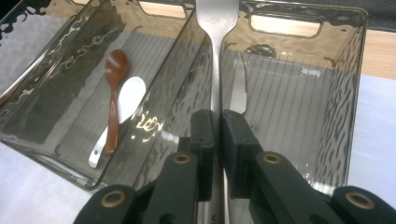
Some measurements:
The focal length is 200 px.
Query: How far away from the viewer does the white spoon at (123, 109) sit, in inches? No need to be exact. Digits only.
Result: 11
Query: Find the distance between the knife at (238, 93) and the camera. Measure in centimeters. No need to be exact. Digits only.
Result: 28
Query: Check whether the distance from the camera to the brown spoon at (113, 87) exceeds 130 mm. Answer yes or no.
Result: Yes.
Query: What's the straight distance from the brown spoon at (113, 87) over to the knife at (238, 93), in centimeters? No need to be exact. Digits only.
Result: 18
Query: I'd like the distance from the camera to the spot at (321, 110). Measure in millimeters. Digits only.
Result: 245
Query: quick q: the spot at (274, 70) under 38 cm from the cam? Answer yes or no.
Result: Yes.
